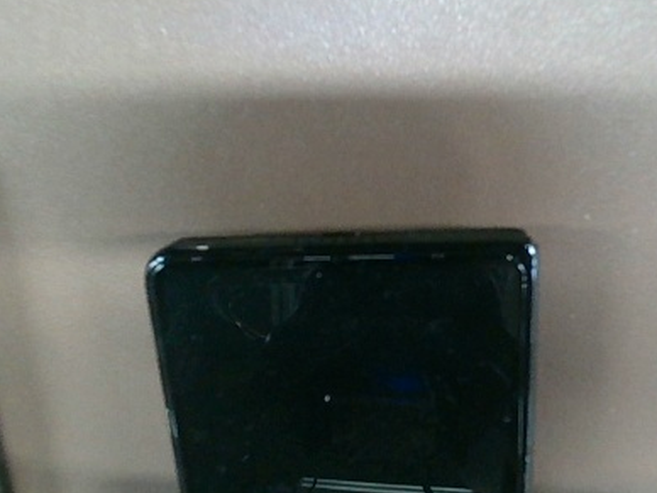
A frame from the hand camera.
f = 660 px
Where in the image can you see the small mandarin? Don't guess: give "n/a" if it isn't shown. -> n/a
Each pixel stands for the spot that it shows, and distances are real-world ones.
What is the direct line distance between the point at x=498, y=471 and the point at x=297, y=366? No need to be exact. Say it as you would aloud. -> two inches
